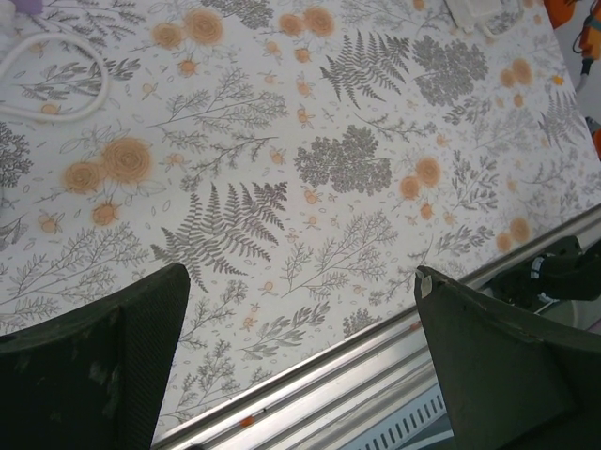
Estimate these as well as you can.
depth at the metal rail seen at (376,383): 42.1 centimeters.
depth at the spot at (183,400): 34.4 centimeters.
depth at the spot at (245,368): 36.9 centimeters.
